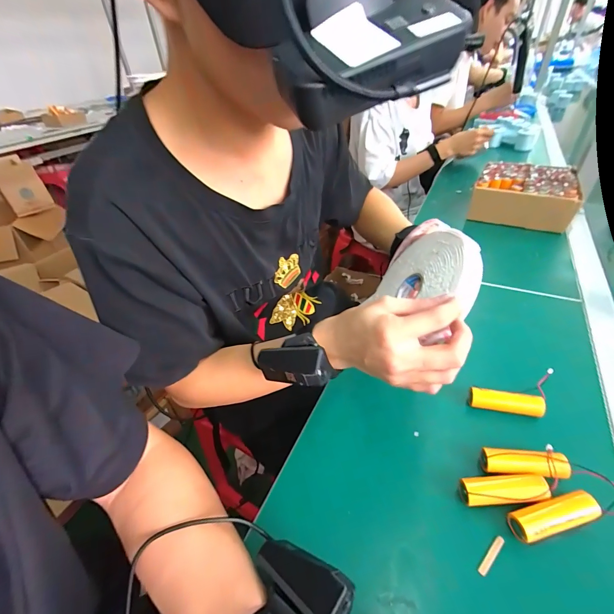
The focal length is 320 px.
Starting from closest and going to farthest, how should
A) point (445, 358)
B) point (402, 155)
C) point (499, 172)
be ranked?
point (445, 358) < point (499, 172) < point (402, 155)

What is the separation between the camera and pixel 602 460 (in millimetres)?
321

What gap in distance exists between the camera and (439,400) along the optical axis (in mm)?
370

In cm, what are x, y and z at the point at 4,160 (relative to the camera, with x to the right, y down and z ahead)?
(-194.4, -94.3, 203.7)

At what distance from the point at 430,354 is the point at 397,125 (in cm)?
97.1

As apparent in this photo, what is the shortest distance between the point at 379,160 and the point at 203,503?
101.6cm

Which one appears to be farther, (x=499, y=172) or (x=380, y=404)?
(x=499, y=172)

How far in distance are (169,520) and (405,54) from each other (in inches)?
13.80

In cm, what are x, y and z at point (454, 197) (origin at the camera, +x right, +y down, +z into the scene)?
(40.3, -29.8, 86.5)

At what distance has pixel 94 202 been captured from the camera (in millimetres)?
267

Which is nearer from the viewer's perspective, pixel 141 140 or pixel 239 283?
pixel 141 140

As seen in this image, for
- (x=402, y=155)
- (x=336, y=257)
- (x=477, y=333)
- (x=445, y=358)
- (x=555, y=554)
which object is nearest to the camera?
(x=445, y=358)

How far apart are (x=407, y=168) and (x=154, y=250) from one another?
0.912 m

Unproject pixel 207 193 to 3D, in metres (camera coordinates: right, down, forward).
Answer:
(-0.102, -0.116, 0.325)

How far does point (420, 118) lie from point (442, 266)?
0.980 m

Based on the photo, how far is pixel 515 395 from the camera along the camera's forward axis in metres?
0.353

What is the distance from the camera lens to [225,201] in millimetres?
334

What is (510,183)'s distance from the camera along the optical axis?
690mm

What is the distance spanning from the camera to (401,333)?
0.258m

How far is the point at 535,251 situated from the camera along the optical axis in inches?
24.99

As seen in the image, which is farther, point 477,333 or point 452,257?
point 477,333

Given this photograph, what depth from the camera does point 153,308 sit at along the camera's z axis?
1.093ft

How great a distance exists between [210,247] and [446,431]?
326 millimetres
